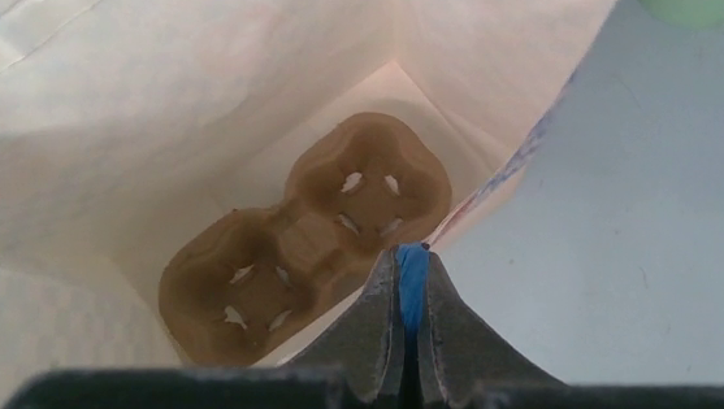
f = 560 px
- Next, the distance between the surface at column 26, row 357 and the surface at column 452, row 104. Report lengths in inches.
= 11.2
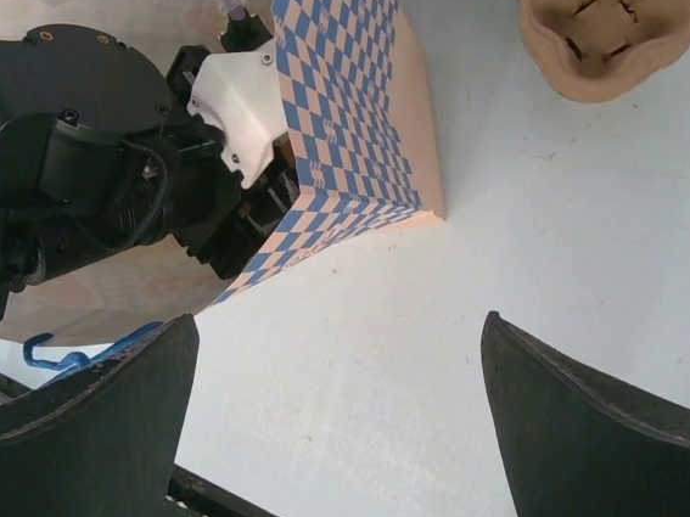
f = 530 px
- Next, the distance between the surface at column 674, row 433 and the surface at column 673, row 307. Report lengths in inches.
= 15.5
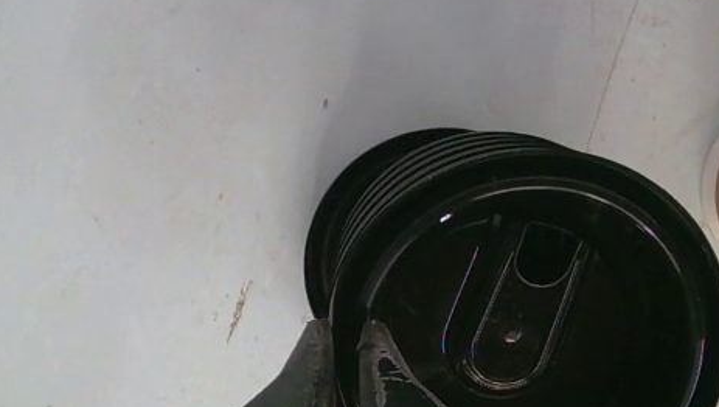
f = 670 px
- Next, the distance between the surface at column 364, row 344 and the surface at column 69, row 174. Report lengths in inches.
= 5.6
